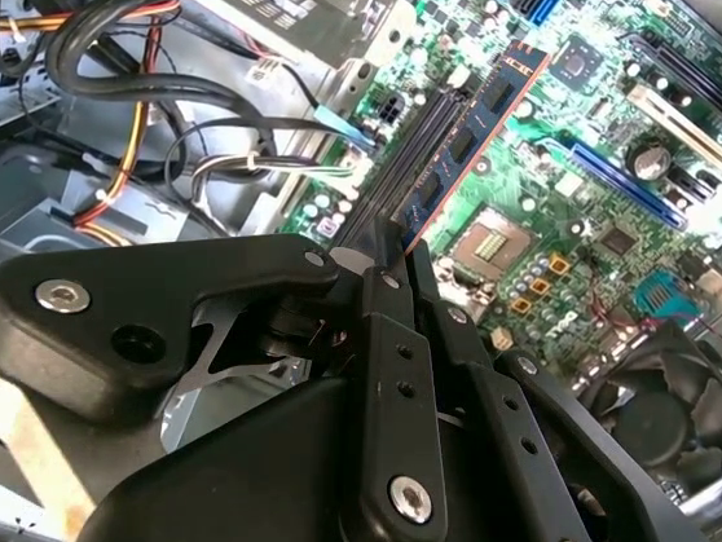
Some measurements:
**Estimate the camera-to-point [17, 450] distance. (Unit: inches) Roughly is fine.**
Around 3 inches.

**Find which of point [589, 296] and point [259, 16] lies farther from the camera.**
Point [589, 296].

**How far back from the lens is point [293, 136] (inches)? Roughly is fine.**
Around 12 inches.

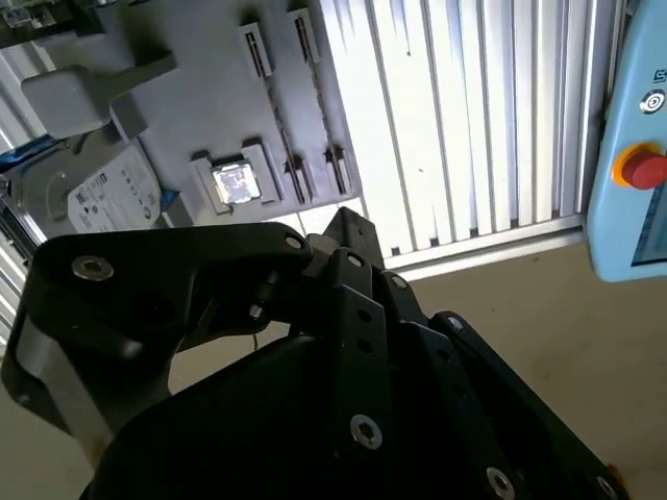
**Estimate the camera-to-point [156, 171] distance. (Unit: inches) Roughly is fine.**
Around 14 inches.

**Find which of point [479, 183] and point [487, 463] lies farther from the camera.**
Point [479, 183].

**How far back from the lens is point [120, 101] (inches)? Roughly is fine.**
Around 12 inches.

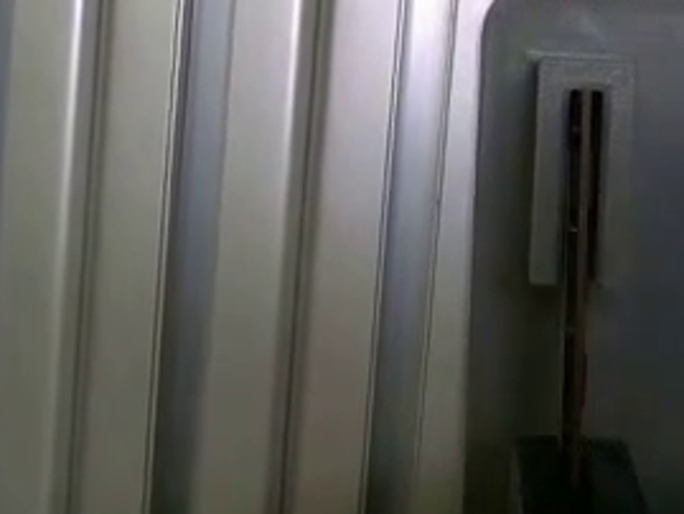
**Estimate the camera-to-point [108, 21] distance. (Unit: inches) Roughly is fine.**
Around 7 inches.

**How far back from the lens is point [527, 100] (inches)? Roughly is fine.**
Around 7 inches.

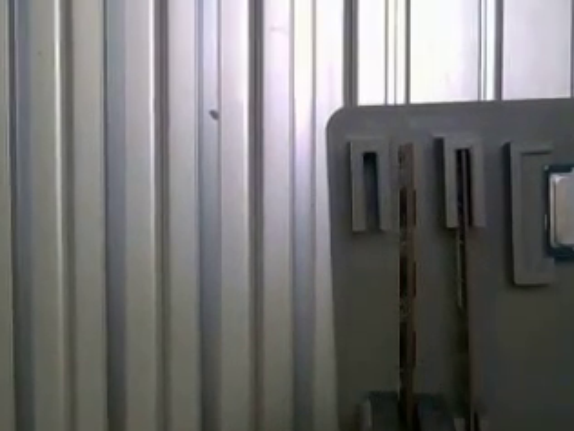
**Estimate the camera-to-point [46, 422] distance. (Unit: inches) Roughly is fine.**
Around 12 inches.

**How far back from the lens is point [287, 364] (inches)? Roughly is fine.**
Around 12 inches.

